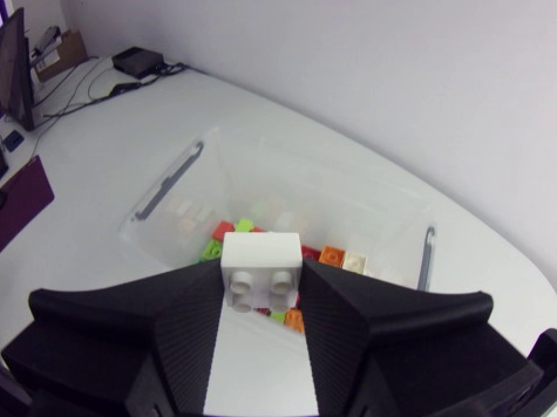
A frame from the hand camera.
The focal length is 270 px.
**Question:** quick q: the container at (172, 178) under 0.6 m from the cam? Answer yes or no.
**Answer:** Yes

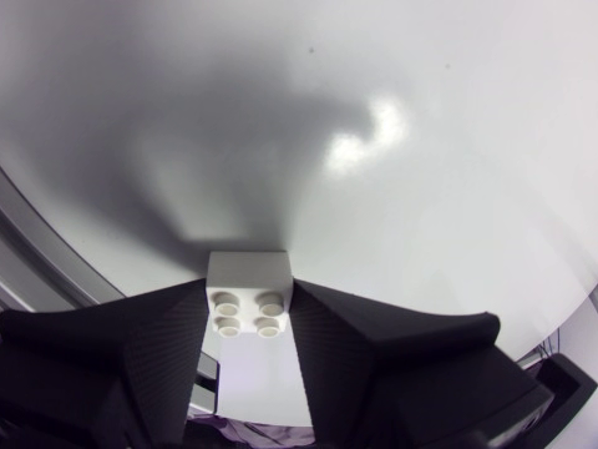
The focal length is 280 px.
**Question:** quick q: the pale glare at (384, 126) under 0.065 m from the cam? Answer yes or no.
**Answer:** No

